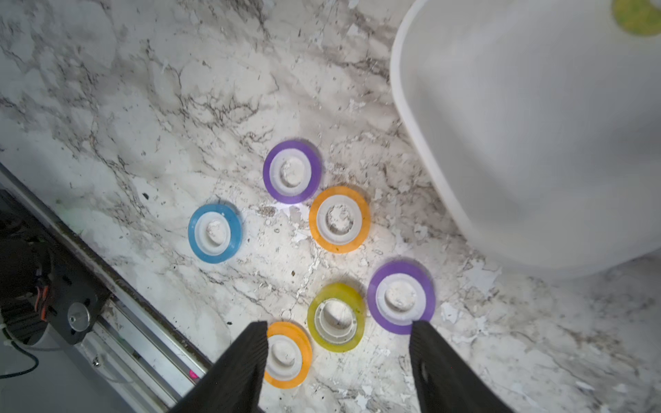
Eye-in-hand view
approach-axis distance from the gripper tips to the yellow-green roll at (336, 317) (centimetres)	8.2
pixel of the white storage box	(404, 107)
